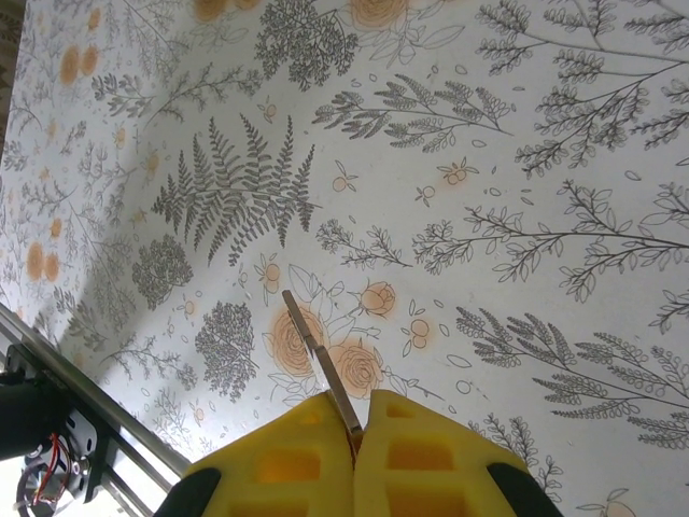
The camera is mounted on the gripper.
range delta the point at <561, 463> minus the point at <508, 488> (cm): 10
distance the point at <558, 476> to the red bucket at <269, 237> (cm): no red bucket visible
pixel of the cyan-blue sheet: not in frame
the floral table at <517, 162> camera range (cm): 18
